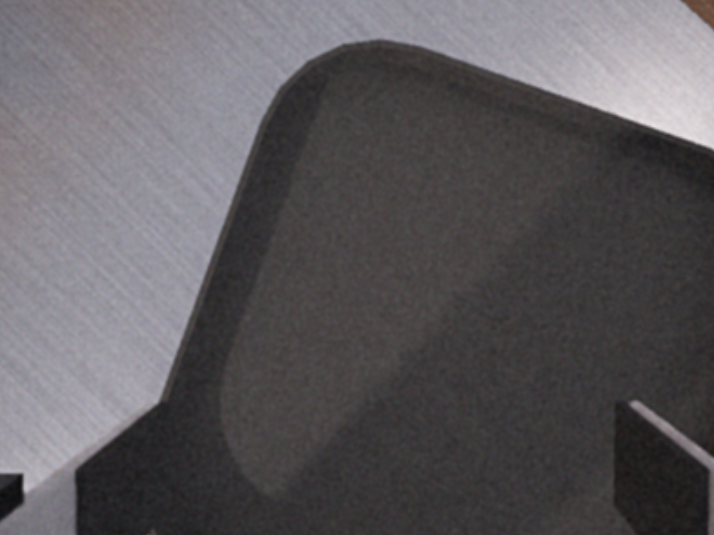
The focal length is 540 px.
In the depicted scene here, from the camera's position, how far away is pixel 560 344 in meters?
0.212

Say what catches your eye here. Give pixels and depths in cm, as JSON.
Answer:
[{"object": "tray", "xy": [458, 350], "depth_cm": 21.6}]

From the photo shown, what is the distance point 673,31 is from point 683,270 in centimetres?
9.7

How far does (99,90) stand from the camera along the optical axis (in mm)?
226

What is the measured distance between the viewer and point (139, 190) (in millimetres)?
226

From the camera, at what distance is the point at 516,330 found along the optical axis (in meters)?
0.213

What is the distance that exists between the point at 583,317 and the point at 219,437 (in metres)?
0.153

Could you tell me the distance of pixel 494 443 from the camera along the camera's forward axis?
0.216 metres

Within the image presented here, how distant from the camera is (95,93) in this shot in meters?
0.226

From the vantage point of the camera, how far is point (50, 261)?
23.0cm

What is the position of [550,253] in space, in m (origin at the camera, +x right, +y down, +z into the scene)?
(0.078, -0.006, 0.211)

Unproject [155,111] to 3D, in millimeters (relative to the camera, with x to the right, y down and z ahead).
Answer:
(-82, -64, 224)

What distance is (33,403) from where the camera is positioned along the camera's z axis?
0.765 ft

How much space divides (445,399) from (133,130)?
16.7cm
